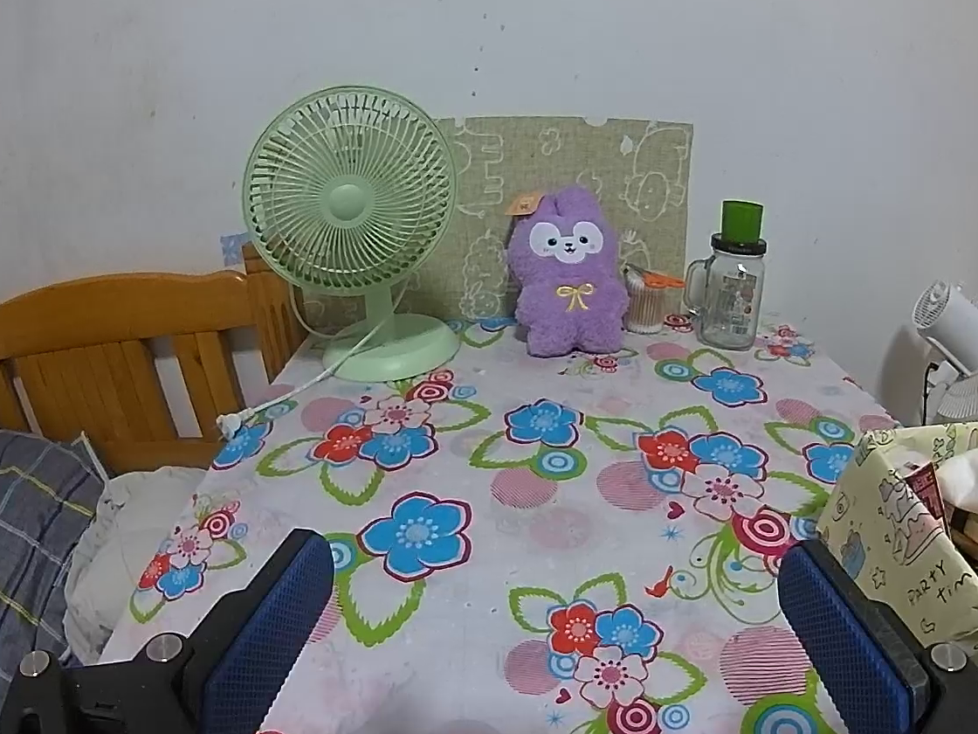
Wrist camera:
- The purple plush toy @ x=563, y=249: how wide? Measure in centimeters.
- The purple plush toy @ x=563, y=249: about 12.4cm.
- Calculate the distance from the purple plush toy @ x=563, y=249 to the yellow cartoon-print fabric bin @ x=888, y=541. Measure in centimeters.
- Best guess: 49.1cm.
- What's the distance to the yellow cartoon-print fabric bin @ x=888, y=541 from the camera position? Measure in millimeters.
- Roughly 265mm.
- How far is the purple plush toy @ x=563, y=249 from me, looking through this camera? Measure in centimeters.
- I'd say 64.0cm.
